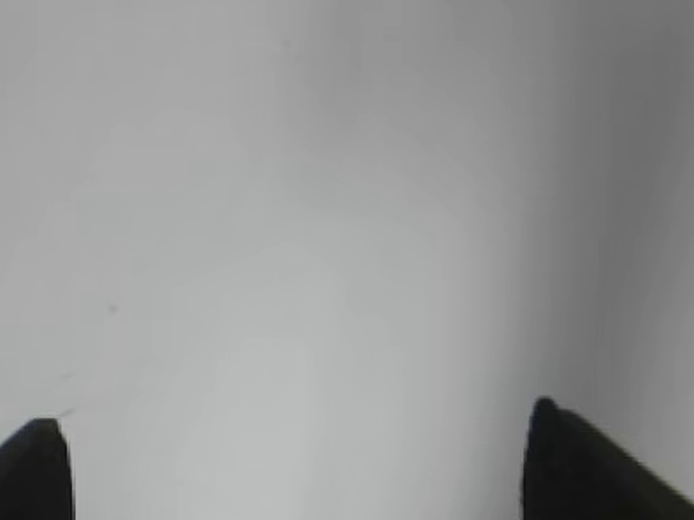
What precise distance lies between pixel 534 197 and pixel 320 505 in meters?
0.14

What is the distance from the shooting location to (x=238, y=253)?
0.32 meters

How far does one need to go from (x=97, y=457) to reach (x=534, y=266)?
18.4 cm

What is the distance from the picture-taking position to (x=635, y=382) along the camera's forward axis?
32.0 centimetres

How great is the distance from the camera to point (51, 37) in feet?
1.04

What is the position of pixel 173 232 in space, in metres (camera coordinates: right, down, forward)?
(-0.066, -0.010, 0.323)

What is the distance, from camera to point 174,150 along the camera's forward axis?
0.32 metres

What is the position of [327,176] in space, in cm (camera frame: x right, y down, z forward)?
(-0.7, -3.1, 31.8)

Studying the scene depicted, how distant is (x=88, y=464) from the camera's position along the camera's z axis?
1.104 feet

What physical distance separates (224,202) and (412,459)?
0.12 metres

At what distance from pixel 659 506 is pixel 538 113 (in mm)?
234

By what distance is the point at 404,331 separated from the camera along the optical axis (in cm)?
32.3

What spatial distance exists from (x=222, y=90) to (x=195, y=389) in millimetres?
114

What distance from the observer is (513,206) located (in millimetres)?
315

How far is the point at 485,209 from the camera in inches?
12.43

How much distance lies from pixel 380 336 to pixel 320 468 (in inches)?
2.25

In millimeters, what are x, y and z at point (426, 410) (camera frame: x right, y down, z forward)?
(30, 57, 326)

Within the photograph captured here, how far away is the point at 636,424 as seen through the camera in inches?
12.67
